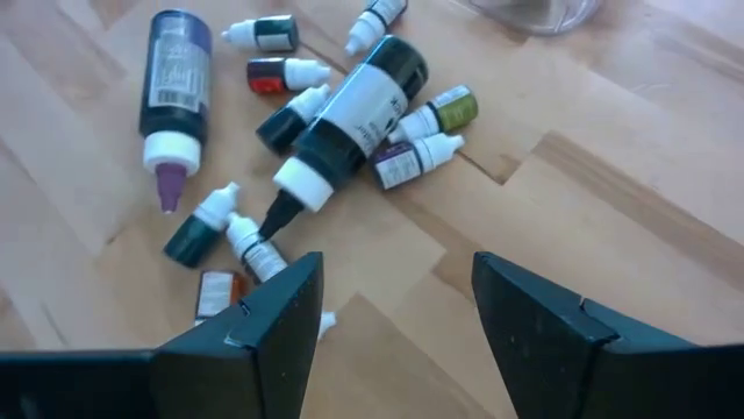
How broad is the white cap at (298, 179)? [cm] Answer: Roughly 1.5 centimetres.
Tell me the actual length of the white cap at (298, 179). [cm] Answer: I make the white cap at (298, 179) about 2.6 centimetres.
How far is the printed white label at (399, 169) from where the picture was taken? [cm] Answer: Estimated at 18.5 centimetres.
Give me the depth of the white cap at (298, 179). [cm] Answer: Close to 17.6 centimetres.
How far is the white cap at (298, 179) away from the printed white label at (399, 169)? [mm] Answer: About 49 millimetres.
